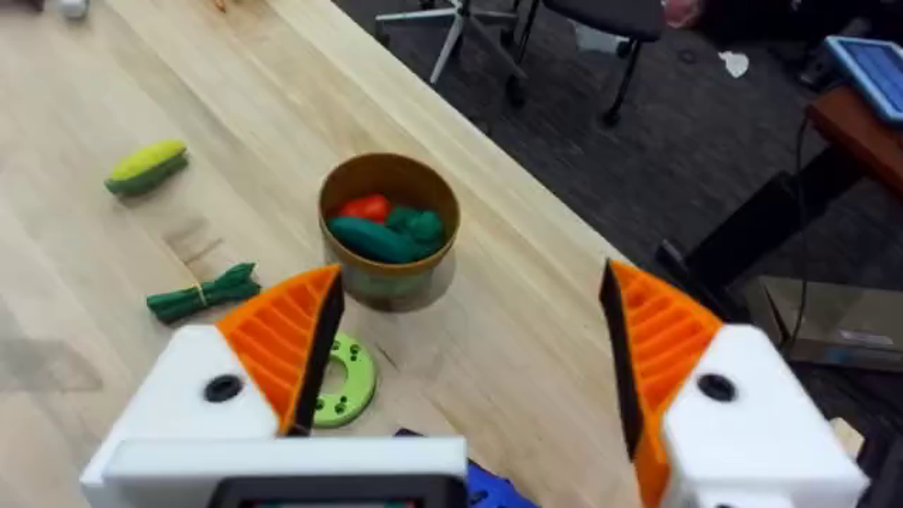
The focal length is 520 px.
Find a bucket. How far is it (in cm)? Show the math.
Position in the image: (390, 175)
Opposite edges: (389, 154), (389, 298)
Span in the image = 298 - 154 = 144 px
Real span ≈ 15.1 cm
Distance = focal length × real span / span in the image = 520 × 15.1 / 144 = 54.5 cm
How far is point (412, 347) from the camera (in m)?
0.536
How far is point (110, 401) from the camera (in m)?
0.452
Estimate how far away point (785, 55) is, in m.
2.804
